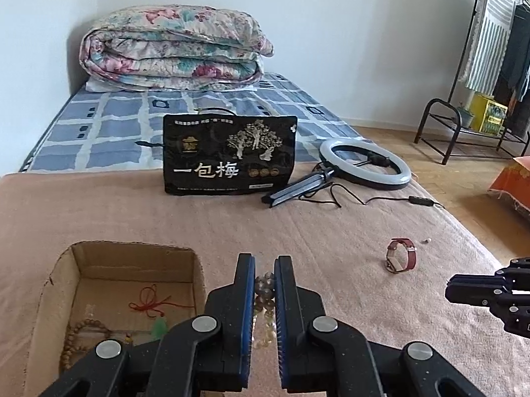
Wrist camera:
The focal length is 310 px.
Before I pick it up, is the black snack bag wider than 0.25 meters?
No

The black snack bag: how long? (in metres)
0.233

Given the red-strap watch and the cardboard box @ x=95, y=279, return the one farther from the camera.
red-strap watch

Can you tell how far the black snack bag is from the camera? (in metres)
0.520

